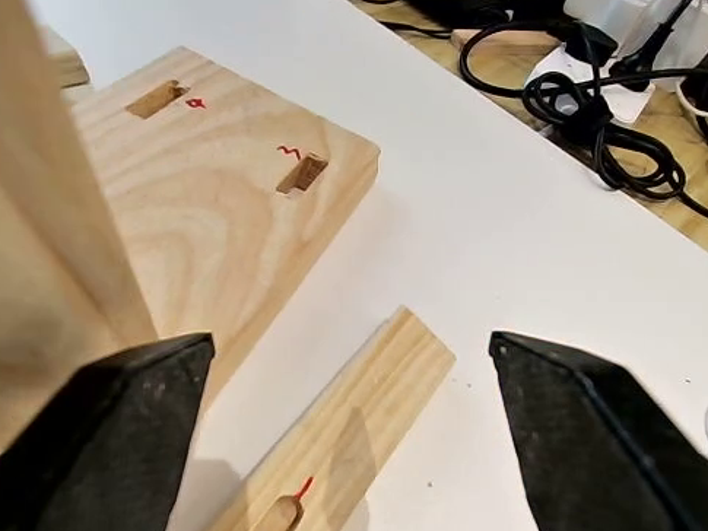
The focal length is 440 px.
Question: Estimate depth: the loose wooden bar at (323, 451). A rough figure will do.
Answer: 17 cm or so.

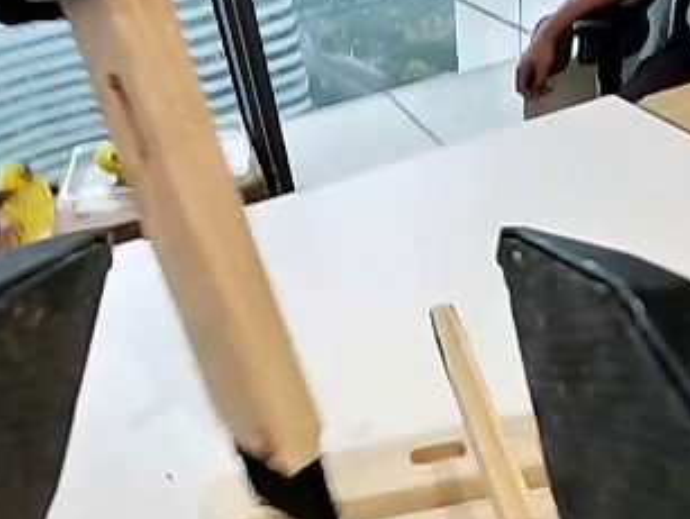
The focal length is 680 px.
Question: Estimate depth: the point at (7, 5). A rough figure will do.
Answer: 22 cm or so.

